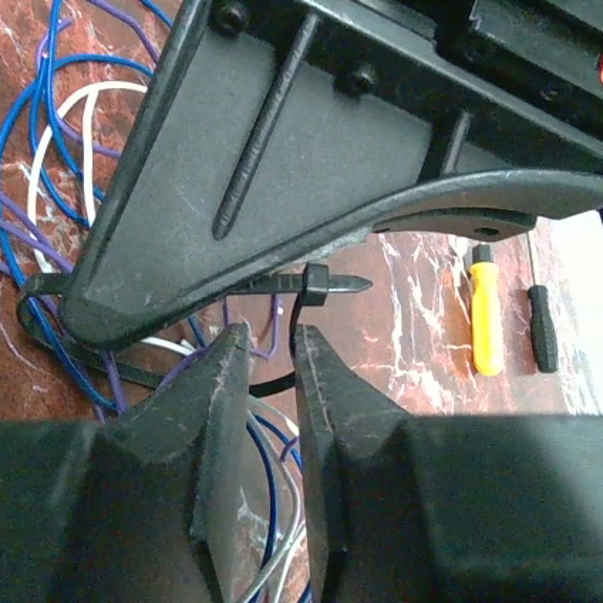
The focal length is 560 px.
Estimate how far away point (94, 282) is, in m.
0.11
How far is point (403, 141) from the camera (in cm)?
12.1
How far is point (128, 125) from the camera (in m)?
0.18
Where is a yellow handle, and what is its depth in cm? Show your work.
Position in the image: (485, 305)
Edges: (483, 262), (489, 374)
Apparent size = √((489 − 483)² + (374 − 262)²) = 112 px
Real size ≈ 7.3 cm
Distance from the camera = focal length × real size ÷ apparent size = 560 × 7.3 ÷ 112 = 36.5 cm
